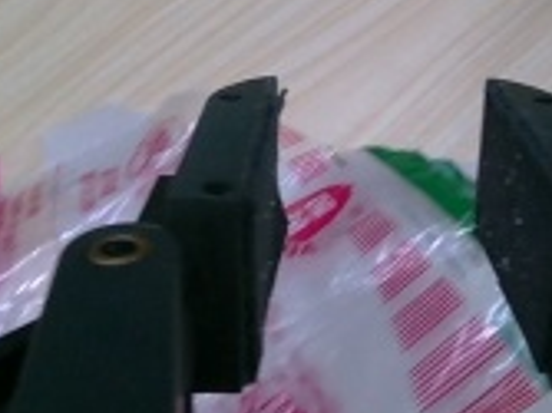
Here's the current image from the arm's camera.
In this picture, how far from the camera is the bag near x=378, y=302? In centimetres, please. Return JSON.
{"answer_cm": 16.2}

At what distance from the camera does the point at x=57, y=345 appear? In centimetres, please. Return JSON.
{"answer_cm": 6.4}

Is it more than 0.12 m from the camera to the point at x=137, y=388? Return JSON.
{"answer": false}

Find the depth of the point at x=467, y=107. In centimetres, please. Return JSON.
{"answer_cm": 23.1}

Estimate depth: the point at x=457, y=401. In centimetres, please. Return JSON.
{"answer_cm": 14.5}

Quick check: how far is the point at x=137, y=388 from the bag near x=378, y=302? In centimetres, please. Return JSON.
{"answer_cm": 10.9}

